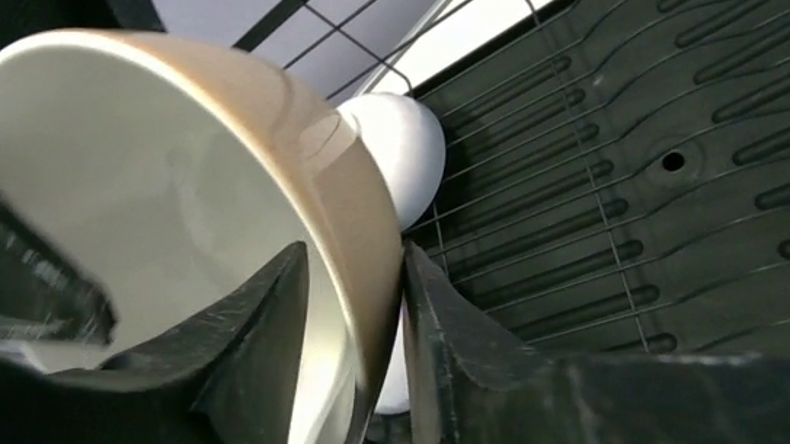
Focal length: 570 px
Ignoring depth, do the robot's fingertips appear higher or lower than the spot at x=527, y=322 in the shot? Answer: Higher
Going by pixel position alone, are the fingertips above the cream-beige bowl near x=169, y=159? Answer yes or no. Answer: No
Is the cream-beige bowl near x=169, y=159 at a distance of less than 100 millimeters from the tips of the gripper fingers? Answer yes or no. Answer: Yes
